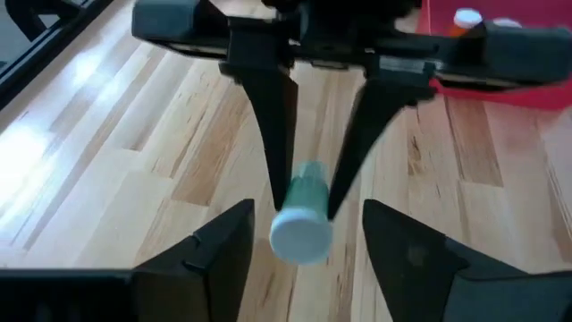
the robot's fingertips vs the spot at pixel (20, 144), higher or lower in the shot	lower
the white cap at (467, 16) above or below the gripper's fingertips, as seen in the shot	above
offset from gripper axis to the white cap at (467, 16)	18.9 cm to the right, then 10.0 cm up
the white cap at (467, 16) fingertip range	33.5 cm
